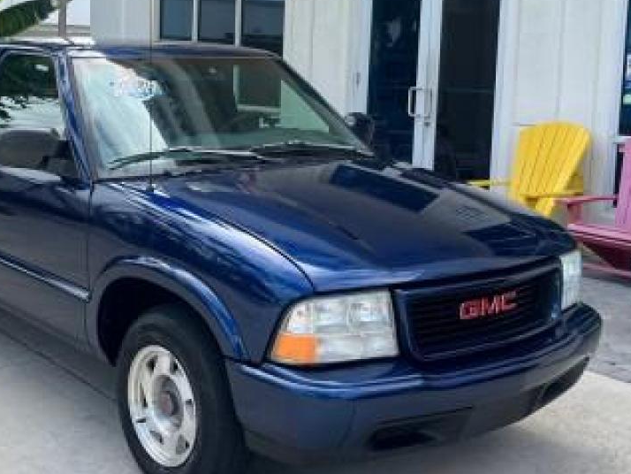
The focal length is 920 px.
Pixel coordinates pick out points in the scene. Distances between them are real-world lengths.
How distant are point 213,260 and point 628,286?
15.6 feet

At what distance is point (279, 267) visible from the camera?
3100mm

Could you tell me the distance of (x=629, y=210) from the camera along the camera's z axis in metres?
7.29

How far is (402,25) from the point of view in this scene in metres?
9.40

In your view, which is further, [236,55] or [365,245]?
[236,55]

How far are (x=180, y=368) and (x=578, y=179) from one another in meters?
5.27

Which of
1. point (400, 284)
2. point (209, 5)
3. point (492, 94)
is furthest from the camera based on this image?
point (209, 5)

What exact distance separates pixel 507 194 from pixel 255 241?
5.28 meters

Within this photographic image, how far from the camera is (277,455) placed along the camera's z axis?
3.18 metres

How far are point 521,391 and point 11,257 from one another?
244 cm

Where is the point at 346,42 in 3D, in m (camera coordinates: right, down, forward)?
(0.33, -2.07, 9.75)

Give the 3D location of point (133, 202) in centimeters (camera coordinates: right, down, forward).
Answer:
(-73, -14, 361)

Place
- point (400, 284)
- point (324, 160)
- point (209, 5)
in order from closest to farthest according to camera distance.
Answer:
point (400, 284), point (324, 160), point (209, 5)

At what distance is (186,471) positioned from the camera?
11.3 ft

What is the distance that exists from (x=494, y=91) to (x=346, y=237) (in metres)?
5.73

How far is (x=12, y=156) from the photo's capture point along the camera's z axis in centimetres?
385

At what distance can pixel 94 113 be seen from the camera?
4.02 meters

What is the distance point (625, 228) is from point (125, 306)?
461cm

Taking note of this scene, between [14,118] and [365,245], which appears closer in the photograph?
[365,245]

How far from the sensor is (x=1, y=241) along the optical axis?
4429 mm

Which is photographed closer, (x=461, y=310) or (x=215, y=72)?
(x=461, y=310)

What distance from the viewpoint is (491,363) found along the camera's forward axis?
335cm

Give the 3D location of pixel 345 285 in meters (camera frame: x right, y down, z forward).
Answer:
(0.09, 0.16, 3.08)
